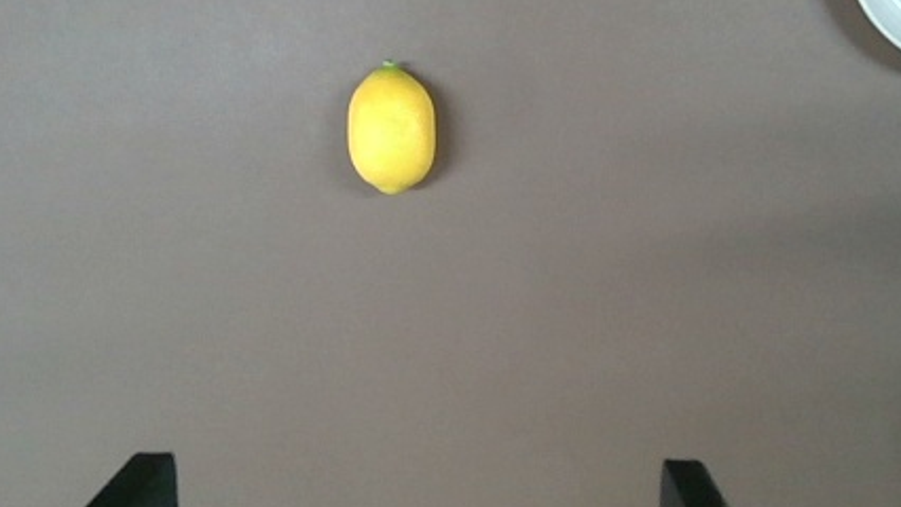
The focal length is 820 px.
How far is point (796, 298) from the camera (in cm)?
62.0
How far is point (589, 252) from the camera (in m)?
0.62
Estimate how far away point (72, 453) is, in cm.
67.6
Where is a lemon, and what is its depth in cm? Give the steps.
Location: (392, 123)
Endpoints: (391, 62), (391, 193)
Size in pixels = 193 - 62 = 131 px
True size ≈ 9.4 cm
Distance = focal length · true size / size in pixels = 820 · 9.4 / 131 = 58.8 cm
